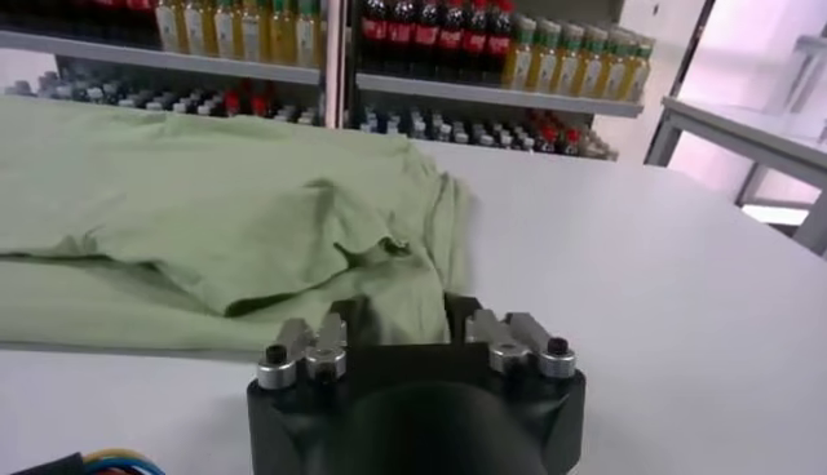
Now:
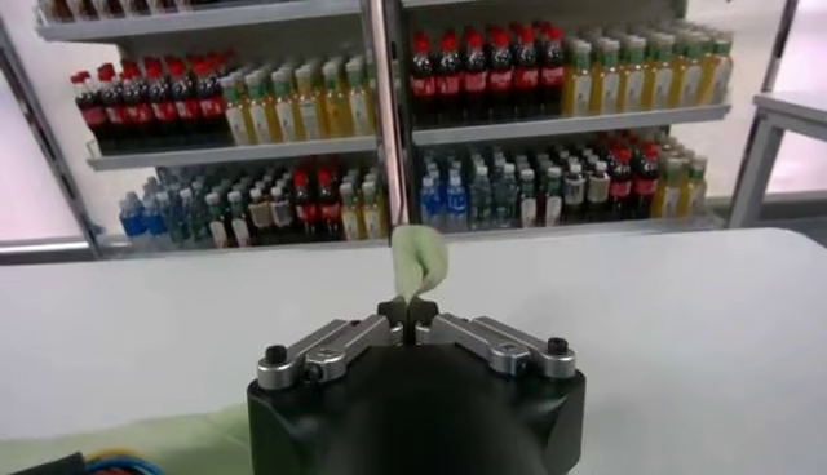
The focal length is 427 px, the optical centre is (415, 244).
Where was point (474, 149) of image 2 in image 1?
[415, 108]
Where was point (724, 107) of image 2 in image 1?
[638, 107]
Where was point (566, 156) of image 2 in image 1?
[499, 129]
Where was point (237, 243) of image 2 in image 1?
hidden
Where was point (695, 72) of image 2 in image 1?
[620, 70]
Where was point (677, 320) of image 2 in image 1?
[582, 206]
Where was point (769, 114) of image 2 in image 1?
[672, 115]
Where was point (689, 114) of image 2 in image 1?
[609, 107]
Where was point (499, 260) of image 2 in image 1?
[434, 152]
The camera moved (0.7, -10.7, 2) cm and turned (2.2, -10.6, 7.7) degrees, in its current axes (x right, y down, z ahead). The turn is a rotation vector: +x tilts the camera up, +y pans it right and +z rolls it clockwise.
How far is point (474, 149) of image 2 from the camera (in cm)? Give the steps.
Same point in image 1: (415, 108)
Lens distortion: small
With the camera's turn undone = (415, 108) rotated by (-2.2, 10.6, -7.7) degrees = (477, 120)
Parallax in y = 120 - 149 = -29 px
Pixels from centre = 120 - 244 = -124 px
Depth = (focal length × move down - pixels from centre × move ahead) / parallax = (427 × (-10.7) - (-124) × 2) / (-29) = (-4568.9 - (-248)) / (-29) = -4320.9 / (-29) = 149.0 cm
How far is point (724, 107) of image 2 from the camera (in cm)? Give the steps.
Same point in image 1: (638, 107)
Lens distortion: small
With the camera's turn undone = (638, 107) rotated by (-2.2, 10.6, -7.7) degrees = (723, 72)
Parallax in y = 72 - 107 = -35 px
Pixels from centre = 72 - 244 = -172 px
Depth = (focal length × move down - pixels from centre × move ahead) / parallax = (427 × (-10.7) - (-172) × 2) / (-35) = (-4568.9 - (-344)) / (-35) = -4224.9 / (-35) = 120.7 cm
